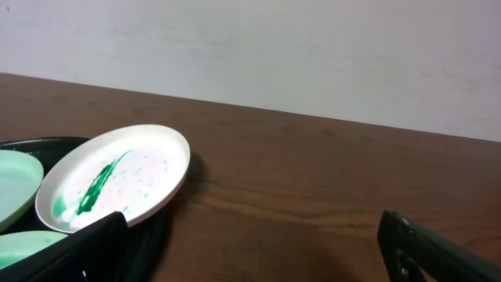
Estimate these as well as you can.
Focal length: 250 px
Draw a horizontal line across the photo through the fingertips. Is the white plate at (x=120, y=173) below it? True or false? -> false
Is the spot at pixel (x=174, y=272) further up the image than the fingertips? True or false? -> false
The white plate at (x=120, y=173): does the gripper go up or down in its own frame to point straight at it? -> down
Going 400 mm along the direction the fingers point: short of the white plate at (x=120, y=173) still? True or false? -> false
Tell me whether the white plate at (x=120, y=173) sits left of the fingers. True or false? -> true
